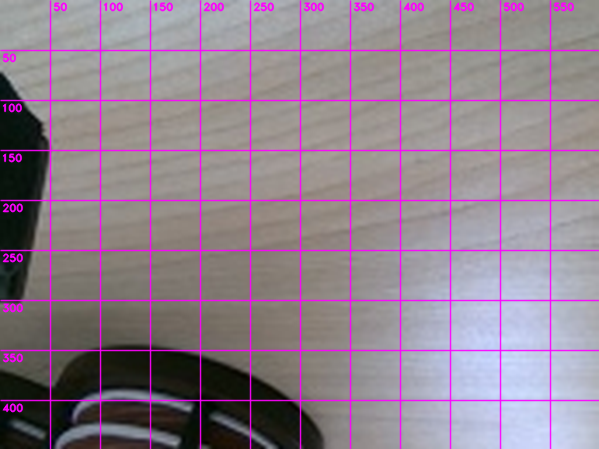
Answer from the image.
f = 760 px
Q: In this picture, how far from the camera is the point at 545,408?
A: 240 mm
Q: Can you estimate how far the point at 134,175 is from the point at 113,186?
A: 9 mm
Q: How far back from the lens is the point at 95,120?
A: 196 mm
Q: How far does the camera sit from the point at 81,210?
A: 226 mm
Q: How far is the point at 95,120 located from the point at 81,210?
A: 39 mm
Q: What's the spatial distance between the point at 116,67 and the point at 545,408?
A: 166 mm
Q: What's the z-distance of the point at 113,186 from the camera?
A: 214 mm
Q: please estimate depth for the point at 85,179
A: 215 mm
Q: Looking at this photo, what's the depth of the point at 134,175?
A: 208 mm
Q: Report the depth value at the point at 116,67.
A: 181 mm
